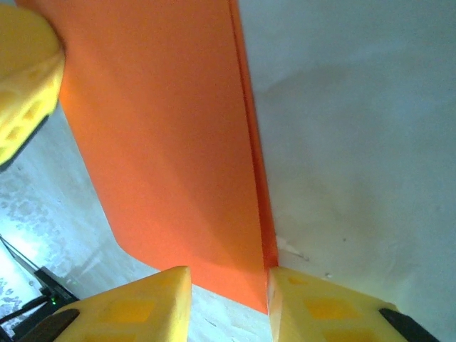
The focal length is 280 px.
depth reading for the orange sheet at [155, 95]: 0.085 metres
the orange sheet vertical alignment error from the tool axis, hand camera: 0.057 metres up
